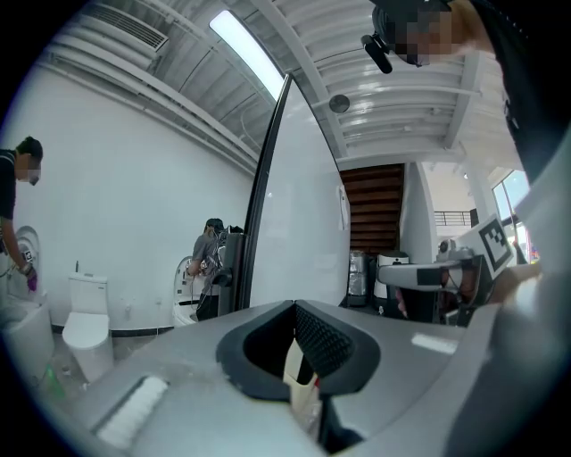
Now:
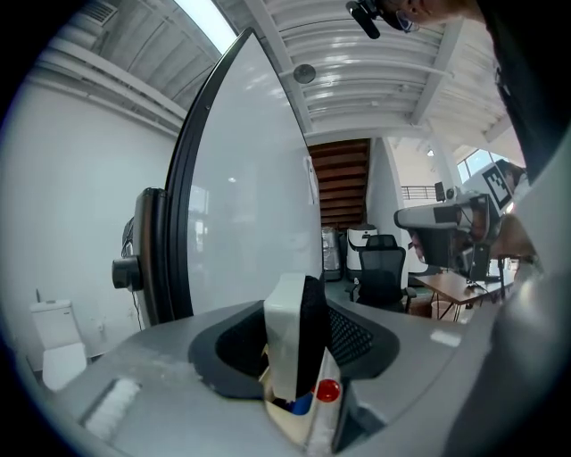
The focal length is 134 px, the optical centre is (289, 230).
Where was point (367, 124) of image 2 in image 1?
[400, 149]
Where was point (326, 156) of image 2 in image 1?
[361, 180]
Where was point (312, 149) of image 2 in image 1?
[347, 173]
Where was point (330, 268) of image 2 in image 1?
[356, 293]
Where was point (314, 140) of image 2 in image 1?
[349, 165]
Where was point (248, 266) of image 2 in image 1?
[284, 278]
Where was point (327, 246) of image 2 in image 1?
[356, 270]
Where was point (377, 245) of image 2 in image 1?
hidden
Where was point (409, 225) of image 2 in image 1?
moved
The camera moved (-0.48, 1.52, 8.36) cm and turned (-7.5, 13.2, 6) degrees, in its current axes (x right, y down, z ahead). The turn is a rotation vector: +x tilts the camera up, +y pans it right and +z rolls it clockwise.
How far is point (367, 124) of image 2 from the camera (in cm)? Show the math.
Same point in image 1: (400, 149)
Lens distortion: too large to triangulate
Depth by eye ~ 135.1 cm
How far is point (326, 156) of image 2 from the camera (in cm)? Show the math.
Same point in image 1: (361, 180)
Lens distortion: too large to triangulate
Depth by eye ~ 222.1 cm
